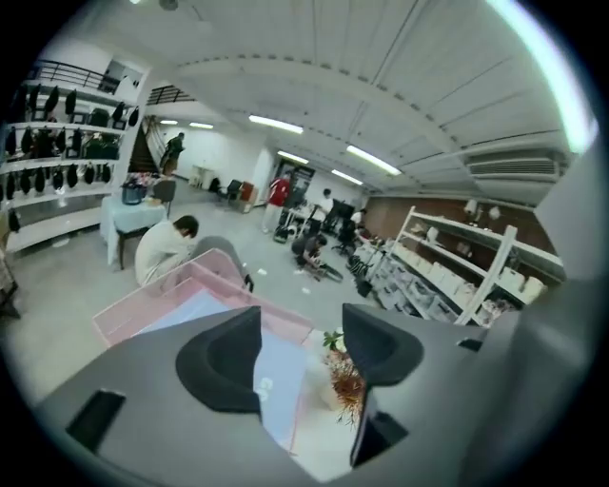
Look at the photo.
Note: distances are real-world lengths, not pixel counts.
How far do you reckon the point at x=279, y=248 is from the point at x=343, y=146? Around 3.09 metres, point to point.
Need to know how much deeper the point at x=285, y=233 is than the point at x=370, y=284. 0.87 metres.
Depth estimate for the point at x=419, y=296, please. It's about 1.64 metres away.
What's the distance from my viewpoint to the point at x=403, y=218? 3.62 metres from the camera.
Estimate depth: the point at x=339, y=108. The point at x=339, y=108 sits about 1.89 metres away.
